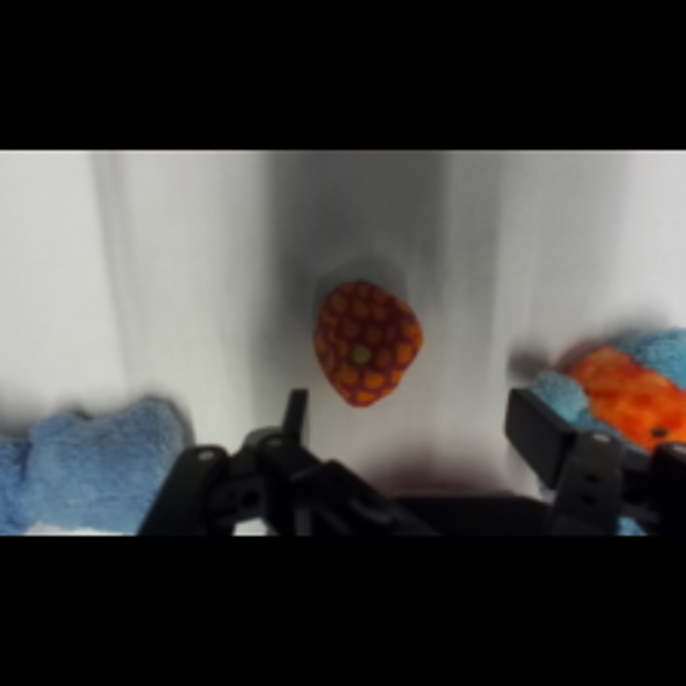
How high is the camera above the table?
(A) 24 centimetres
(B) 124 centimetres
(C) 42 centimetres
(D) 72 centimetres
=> (A) 24 centimetres
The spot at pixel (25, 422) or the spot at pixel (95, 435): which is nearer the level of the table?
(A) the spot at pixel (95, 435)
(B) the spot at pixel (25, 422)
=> (B) the spot at pixel (25, 422)
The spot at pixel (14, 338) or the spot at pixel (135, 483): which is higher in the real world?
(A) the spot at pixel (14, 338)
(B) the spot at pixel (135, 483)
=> (B) the spot at pixel (135, 483)
